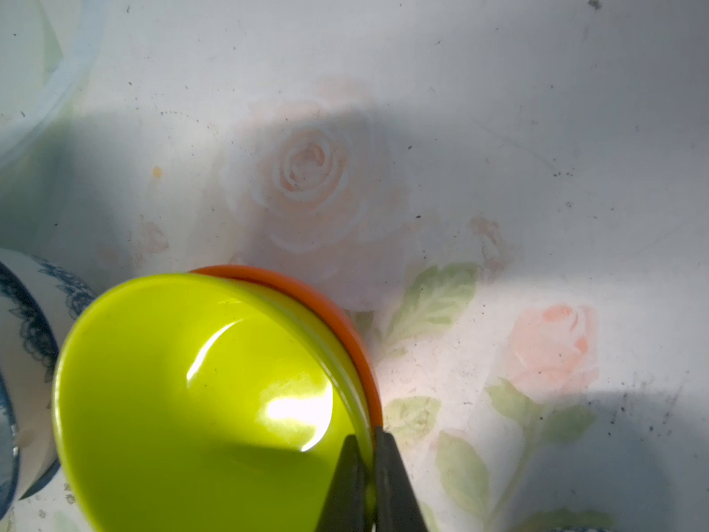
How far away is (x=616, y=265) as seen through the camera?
0.457 feet

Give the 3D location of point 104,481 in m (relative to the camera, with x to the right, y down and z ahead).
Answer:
(-0.091, 0.073, 0.109)

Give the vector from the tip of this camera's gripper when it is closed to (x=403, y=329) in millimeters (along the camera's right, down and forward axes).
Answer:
(24, -21, 67)

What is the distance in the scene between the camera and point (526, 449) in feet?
0.506

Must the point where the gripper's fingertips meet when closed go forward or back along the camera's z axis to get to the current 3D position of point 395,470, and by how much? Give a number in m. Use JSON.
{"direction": "back", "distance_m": 0.019}

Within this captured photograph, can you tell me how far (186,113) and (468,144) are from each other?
15.4 cm

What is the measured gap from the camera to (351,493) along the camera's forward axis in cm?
6.8

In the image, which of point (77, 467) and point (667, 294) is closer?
point (77, 467)

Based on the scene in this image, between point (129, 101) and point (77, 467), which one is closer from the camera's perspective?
point (77, 467)

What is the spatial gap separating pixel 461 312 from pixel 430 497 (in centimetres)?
10.2

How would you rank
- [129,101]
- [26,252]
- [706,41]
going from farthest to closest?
[26,252] > [129,101] > [706,41]

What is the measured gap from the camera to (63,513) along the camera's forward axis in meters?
0.218

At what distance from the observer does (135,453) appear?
11.7 cm

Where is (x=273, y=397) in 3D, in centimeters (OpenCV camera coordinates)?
(-3.7, 5.7, 13.8)

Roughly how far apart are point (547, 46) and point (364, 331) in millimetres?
154

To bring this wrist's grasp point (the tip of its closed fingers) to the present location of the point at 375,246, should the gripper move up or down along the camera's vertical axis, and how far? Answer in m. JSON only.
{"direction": "up", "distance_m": 0.063}

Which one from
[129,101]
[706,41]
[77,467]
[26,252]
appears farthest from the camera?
[26,252]

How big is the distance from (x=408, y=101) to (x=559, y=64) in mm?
69

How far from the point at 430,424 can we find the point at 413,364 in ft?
0.109

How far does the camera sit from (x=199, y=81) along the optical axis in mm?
169

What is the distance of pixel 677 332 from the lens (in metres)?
0.137

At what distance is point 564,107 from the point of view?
13.8cm

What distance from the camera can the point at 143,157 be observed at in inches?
7.06

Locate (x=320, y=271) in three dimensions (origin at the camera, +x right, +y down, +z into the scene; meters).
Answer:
(-0.018, 0.003, 0.166)

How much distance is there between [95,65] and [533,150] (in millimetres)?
244

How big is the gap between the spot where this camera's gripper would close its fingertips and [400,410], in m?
0.078

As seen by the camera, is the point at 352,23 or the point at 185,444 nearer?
the point at 185,444
